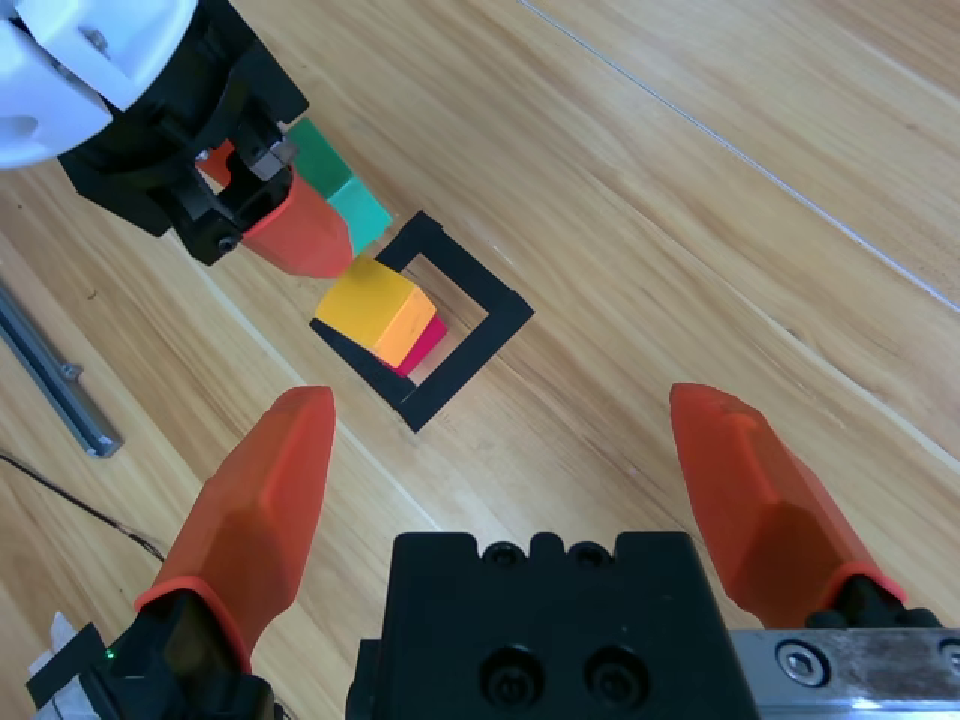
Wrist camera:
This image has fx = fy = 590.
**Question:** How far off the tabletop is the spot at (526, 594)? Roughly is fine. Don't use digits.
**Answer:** Twenty-six centimetres.

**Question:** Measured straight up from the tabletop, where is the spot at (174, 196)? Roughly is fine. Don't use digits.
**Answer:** Twenty centimetres.

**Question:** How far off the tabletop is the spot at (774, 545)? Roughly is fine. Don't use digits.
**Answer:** Twenty-three centimetres.

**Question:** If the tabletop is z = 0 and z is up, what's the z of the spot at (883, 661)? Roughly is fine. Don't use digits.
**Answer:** Twenty-six centimetres.

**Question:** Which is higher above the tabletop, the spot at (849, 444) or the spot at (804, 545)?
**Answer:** The spot at (804, 545).

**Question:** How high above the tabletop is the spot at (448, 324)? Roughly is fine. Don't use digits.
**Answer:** Zero centimetres.

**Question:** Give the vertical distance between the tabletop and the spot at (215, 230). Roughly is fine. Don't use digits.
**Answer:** Twenty centimetres.

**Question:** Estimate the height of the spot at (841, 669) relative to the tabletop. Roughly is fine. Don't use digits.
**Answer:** Twenty-six centimetres.

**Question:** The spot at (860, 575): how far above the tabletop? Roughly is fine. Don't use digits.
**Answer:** Twenty-four centimetres.

